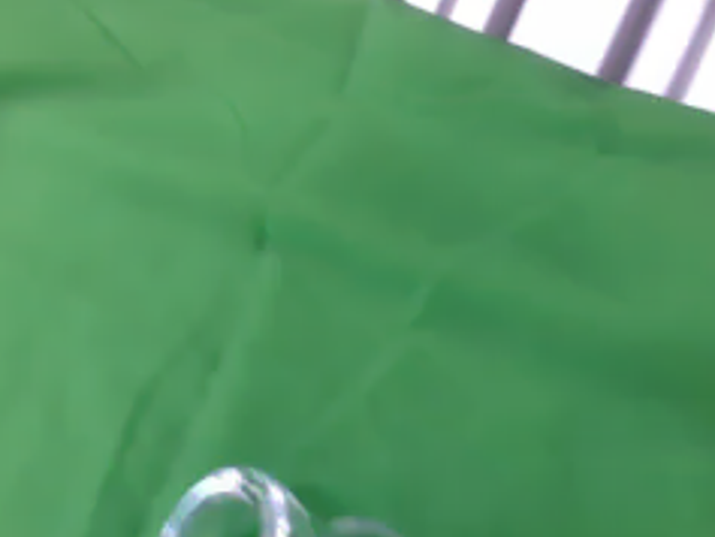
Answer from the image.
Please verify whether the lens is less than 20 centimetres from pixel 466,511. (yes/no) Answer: No
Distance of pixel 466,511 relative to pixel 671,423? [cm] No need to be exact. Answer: 6 centimetres
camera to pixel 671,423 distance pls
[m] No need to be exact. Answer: 0.34 metres
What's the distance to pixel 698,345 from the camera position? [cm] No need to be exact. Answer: 34 centimetres
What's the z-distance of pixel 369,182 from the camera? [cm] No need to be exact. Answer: 40 centimetres
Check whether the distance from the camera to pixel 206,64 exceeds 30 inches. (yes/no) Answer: No
